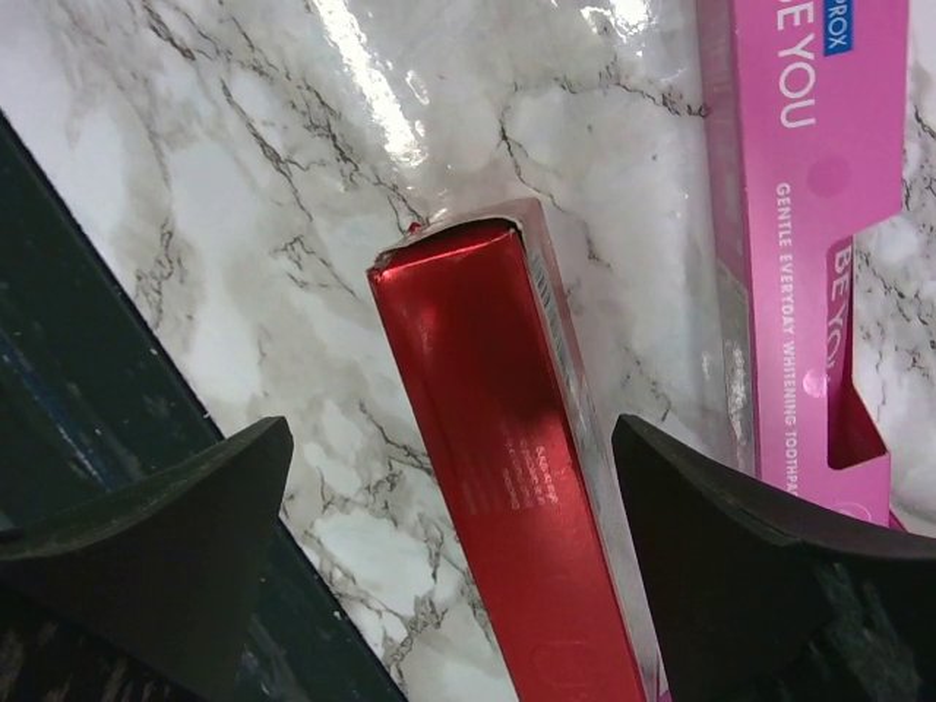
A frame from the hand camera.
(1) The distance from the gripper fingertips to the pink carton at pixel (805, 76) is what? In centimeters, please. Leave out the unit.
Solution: 11.2
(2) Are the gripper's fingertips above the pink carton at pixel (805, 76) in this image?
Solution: no
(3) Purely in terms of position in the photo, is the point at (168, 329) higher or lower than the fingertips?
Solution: higher
